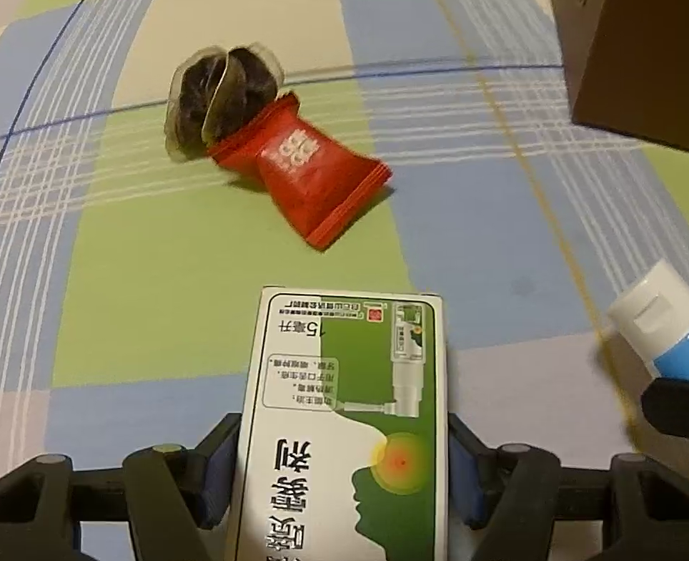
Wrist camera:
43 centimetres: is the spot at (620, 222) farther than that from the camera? Nope
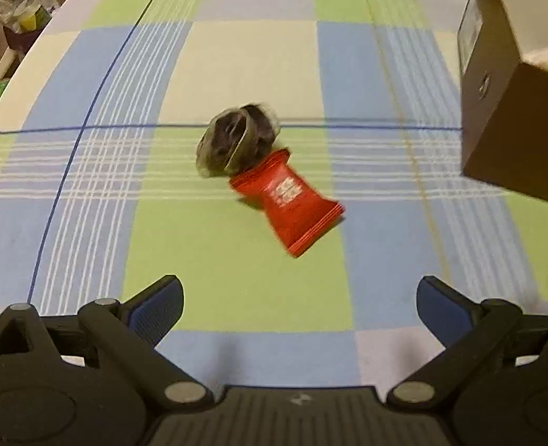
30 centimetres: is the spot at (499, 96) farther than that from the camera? Nope
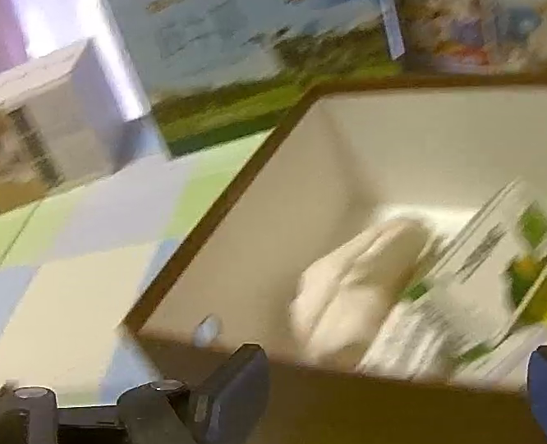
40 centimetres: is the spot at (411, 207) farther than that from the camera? Yep
